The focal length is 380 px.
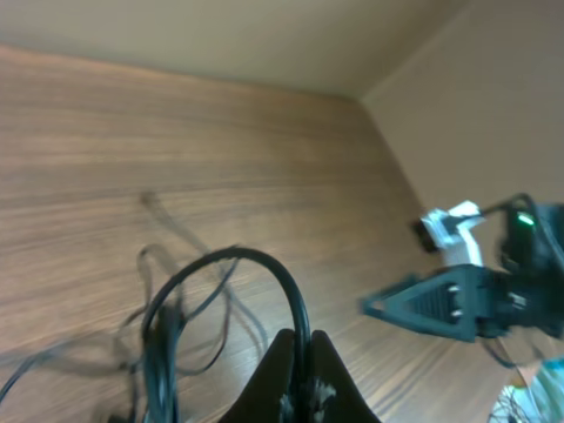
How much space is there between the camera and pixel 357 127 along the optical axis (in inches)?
37.46

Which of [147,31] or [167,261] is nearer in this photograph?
[167,261]

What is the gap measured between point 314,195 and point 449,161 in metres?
0.405

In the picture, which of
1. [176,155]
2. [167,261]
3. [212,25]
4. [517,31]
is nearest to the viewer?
[167,261]

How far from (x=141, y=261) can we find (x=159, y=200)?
0.093 meters

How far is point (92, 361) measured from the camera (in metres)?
0.388

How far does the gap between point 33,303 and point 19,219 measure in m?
0.093

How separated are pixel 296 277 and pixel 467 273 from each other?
1.019 feet

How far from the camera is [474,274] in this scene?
324mm

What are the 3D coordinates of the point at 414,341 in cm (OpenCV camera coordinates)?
(24.4, 24.0, 68.6)

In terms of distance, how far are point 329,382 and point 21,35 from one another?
24.25 inches

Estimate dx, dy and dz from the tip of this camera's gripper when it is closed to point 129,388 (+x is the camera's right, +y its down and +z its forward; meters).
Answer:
(-0.159, 0.146, 0.300)

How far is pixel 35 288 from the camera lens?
391 mm

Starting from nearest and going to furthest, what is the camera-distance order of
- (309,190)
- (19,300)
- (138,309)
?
(19,300) < (138,309) < (309,190)

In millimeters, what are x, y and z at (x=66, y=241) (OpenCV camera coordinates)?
(-235, 33, 429)

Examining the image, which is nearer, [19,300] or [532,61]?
[19,300]

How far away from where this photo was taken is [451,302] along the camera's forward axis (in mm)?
321

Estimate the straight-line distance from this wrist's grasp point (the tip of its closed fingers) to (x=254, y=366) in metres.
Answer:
0.424

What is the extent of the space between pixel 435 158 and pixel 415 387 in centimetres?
54.7

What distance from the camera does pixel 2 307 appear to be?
369mm

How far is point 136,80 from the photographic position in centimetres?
60.0

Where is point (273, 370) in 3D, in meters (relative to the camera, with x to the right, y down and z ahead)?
(-0.002, 0.029, 0.070)

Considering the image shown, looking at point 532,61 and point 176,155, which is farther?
point 532,61

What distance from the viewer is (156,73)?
24.89 inches

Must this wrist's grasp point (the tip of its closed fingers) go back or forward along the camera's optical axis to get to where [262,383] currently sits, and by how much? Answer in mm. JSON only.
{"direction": "back", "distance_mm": 30}

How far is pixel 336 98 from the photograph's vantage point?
96.3 centimetres

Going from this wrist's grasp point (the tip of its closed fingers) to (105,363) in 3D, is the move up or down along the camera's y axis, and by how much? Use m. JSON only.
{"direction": "down", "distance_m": 0.120}
